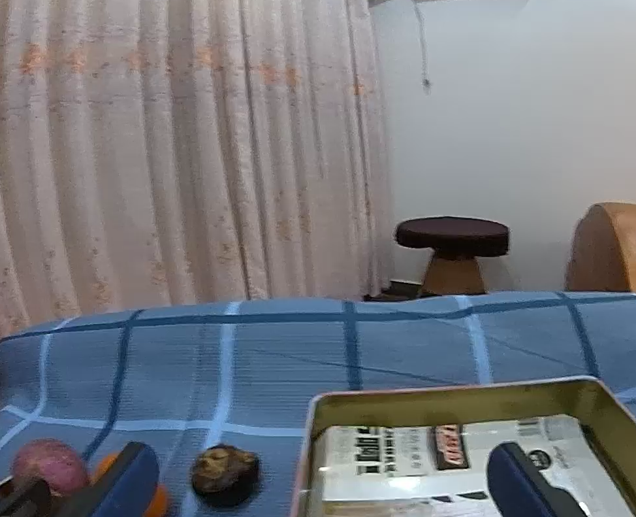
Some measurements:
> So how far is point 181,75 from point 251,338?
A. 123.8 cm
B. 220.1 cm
A.
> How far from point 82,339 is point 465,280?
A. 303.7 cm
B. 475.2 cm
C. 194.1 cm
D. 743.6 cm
C.
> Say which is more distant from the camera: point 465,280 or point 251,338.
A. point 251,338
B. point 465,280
B.
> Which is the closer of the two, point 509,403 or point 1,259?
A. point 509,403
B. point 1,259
A.
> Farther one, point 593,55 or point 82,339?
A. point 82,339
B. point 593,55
B.
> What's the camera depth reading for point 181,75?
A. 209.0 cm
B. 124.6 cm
B.
